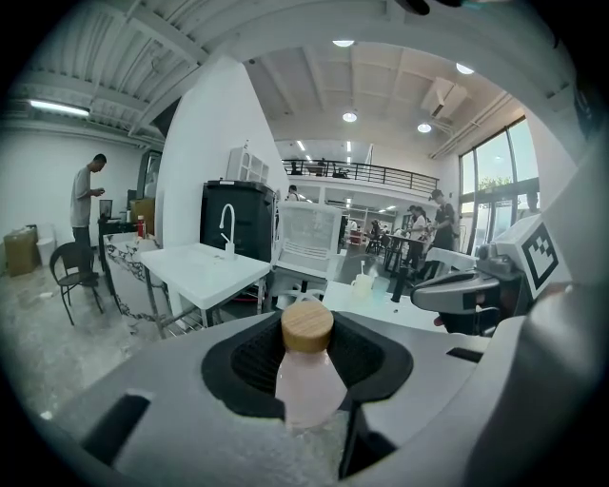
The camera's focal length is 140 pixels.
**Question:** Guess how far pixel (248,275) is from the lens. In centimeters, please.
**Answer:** 71.0 cm

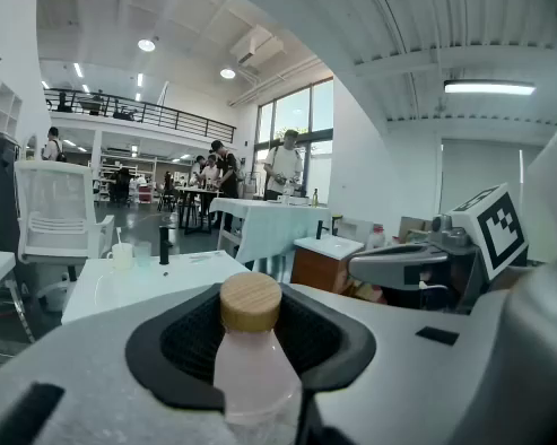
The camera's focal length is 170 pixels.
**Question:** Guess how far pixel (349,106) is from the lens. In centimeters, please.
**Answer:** 355.9 cm

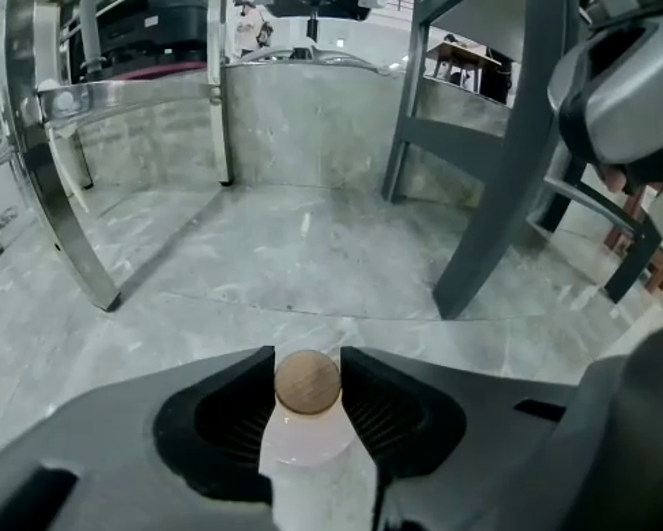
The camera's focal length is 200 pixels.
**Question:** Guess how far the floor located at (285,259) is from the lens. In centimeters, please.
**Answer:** 31.6 cm

